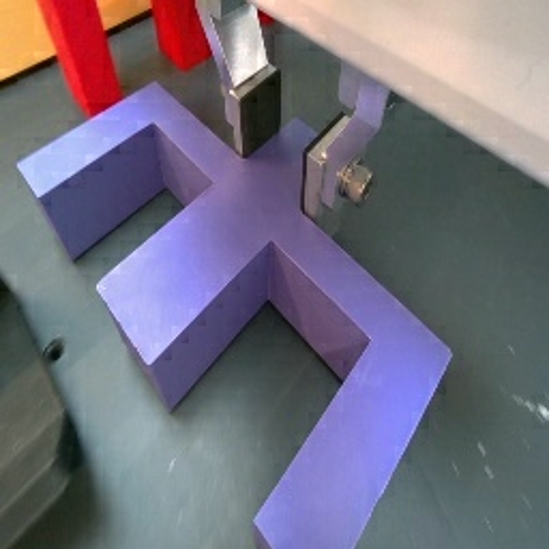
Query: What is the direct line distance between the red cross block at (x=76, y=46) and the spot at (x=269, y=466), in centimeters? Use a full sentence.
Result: Going straight from the red cross block at (x=76, y=46) to the spot at (x=269, y=466) covers 17.6 centimeters.
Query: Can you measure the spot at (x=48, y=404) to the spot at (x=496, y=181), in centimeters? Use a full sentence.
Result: distance from the spot at (x=48, y=404) to the spot at (x=496, y=181) is roughly 22.8 centimeters
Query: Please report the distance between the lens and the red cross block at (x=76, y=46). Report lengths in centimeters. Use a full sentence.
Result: The camera sees the red cross block at (x=76, y=46) at a depth of 16.7 centimeters.
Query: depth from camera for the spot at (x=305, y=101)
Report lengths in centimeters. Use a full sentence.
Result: The spot at (x=305, y=101) lies at roughly 21.0 centimeters from the camera.
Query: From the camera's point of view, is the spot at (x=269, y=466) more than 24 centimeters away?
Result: no
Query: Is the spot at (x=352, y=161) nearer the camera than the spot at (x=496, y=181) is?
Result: yes
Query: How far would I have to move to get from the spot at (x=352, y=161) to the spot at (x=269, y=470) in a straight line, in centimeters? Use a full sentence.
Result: The distance of the spot at (x=352, y=161) from the spot at (x=269, y=470) is about 8.5 centimeters.
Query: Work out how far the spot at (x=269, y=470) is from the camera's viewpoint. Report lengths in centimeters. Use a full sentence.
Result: In camera coordinates, the spot at (x=269, y=470) has a depth of 11.7 centimeters.
